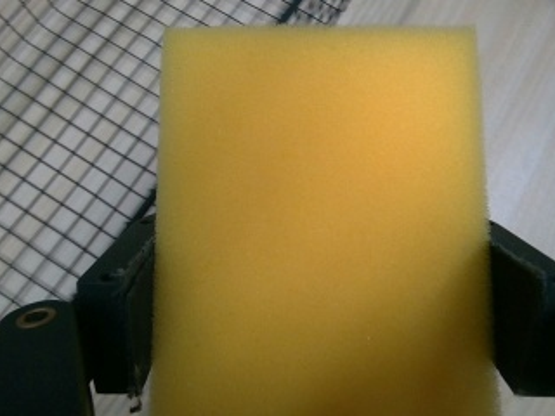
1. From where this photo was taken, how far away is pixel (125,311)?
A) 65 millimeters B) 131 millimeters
A
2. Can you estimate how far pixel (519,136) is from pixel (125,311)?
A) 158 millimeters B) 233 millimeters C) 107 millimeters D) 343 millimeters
B
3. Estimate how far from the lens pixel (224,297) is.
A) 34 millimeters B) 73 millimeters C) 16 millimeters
B
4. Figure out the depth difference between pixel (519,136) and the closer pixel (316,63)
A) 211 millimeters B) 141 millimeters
B
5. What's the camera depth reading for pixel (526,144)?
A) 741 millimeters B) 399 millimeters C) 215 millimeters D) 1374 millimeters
C
